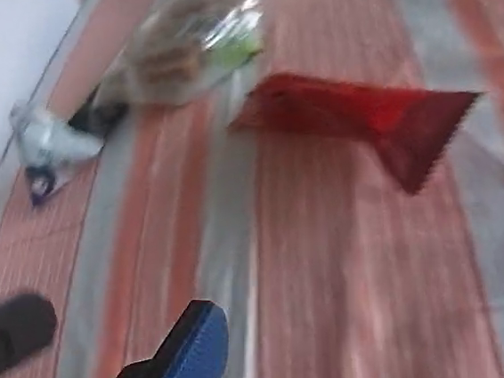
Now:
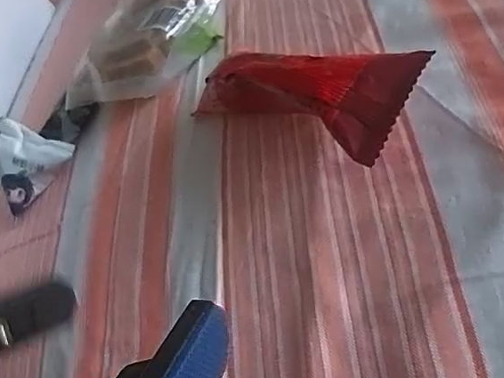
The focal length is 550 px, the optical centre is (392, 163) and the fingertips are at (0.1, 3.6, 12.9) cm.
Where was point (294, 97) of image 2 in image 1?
[345, 123]
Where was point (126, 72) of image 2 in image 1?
[162, 77]
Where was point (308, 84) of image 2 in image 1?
[359, 111]
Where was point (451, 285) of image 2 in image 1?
[482, 312]
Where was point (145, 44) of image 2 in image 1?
[184, 52]
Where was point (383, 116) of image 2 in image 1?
[429, 150]
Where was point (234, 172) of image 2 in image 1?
[269, 187]
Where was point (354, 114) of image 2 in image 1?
[403, 145]
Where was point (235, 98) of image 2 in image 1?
[276, 115]
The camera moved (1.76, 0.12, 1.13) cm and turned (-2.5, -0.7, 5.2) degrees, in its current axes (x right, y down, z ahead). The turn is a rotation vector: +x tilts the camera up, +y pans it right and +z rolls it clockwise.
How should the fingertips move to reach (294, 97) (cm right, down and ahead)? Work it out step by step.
Same point in image 1: (345, 123)
Lens distortion: small
Corrected for the turn = (345, 123) rotated by (2.5, 0.7, -5.2) degrees = (347, 103)
Disparity in x = 347 - 294 = 53 px
Pixels from centre = 347 - 392 = -45 px
Depth = (focal length * move right - pixels from centre * move ahead) / disparity = (550 * 1.76 - (-45) * 1.13) / 53 = (968 - (-50.85)) / 53 = 1018.85 / 53 = 19.2 cm
Right of the camera = (x - centre x) * depth / focal length = (294 - 392) * 19.2 / 550 = -3.4 cm
Down from the camera = (y - centre y) * depth / focal length = (97 - 163) * 19.2 / 550 = -2.3 cm
From the fingertips = (right, down, depth) - fingertips = (-3.4, -2.3, 19.2) - (0.1, 3.6, 12.9) = (-3.5, -5.9, 6.3) cm
Between the fingers? no
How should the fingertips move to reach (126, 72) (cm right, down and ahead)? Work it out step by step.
Same point in image 1: (162, 77)
Lens distortion: too large to triangulate
Depth ≈ 28.0 cm
Right of the camera ≈ -14.9 cm
Down from the camera ≈ -5.1 cm
From the fingertips = (right, down, depth) - fingertips = (-14.9, -5.1, 28.0) - (0.1, 3.6, 12.9) = (-15.0, -8.7, 15.1) cm
Between the fingers? no
